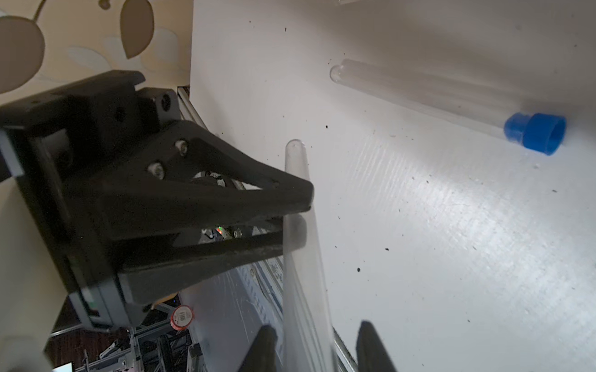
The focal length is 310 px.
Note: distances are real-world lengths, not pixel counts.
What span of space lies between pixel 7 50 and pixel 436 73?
0.659 meters

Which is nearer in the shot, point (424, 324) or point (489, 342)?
point (489, 342)

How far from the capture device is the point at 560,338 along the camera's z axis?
0.475 ft

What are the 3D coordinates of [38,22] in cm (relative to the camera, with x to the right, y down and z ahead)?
(-42.2, -25.0, 50.2)

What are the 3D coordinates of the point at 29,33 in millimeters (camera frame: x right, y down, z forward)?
(-438, -234, 504)

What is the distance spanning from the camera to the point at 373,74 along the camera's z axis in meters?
0.209

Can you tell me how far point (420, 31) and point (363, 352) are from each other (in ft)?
0.548

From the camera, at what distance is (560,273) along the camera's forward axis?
0.459ft

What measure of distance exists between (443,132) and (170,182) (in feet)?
0.485

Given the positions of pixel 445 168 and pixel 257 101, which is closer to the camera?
pixel 445 168

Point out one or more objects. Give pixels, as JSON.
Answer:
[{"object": "test tube", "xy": [302, 269]}]

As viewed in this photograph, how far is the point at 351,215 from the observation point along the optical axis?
0.818ft

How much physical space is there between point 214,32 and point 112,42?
0.878 feet

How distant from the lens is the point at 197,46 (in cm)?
49.6

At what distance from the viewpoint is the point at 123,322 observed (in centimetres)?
14.3

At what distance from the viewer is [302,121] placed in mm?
283

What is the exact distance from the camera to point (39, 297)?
116mm

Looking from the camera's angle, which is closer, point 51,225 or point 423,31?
point 51,225
